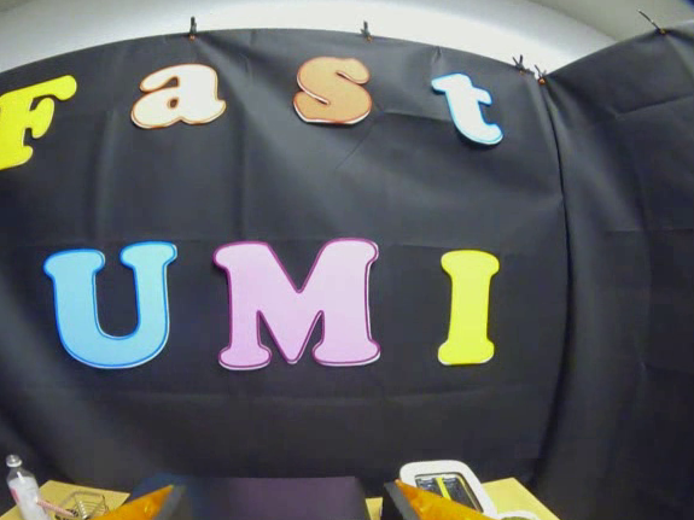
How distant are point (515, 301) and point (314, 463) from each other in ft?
2.30

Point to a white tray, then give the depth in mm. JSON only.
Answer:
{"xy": [449, 479], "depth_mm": 504}

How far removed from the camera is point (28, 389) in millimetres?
634

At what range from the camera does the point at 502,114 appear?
108.3cm

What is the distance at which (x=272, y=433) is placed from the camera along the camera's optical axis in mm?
798

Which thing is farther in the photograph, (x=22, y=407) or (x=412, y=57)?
(x=412, y=57)

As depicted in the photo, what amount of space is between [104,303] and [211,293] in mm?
253

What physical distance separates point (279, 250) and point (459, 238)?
44.7 centimetres

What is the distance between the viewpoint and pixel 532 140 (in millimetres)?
1084

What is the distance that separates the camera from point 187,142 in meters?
0.85

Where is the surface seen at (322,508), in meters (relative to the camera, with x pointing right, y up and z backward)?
(-0.017, -0.335, -0.382)

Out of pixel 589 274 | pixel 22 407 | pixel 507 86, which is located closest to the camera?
pixel 22 407

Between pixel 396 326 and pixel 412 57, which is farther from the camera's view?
pixel 412 57

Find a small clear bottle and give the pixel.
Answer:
[25, 492]

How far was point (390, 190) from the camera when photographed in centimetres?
95.3

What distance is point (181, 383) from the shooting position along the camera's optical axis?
2.537 ft

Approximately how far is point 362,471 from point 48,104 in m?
1.40

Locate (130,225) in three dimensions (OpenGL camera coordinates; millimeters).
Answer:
(-478, 109, -798)

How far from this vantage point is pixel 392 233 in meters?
0.94

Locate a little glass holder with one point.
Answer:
[82,507]
